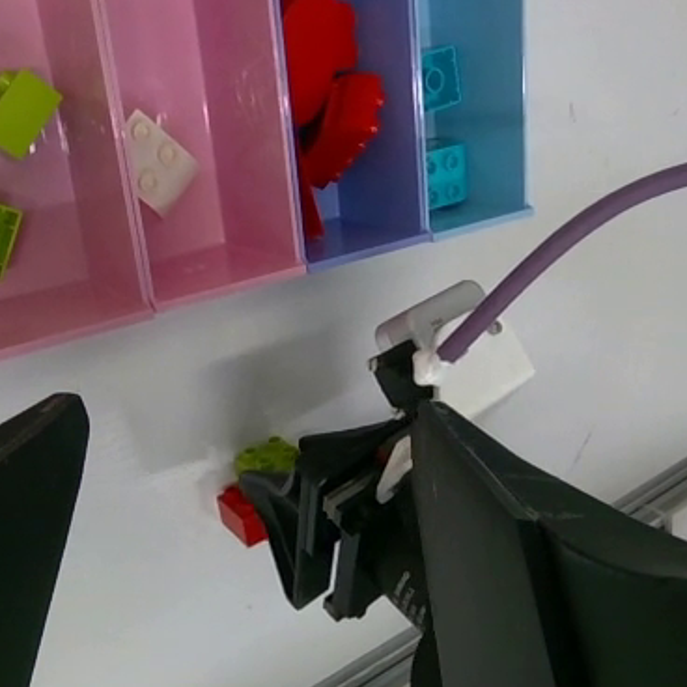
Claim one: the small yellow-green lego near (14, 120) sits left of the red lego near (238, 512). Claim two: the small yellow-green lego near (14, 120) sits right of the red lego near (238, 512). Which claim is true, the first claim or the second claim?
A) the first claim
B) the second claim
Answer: A
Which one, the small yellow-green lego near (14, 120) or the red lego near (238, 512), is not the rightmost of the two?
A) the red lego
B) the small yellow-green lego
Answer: B
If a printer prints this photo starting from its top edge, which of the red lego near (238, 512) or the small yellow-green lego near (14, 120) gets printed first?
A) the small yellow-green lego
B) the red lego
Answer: A
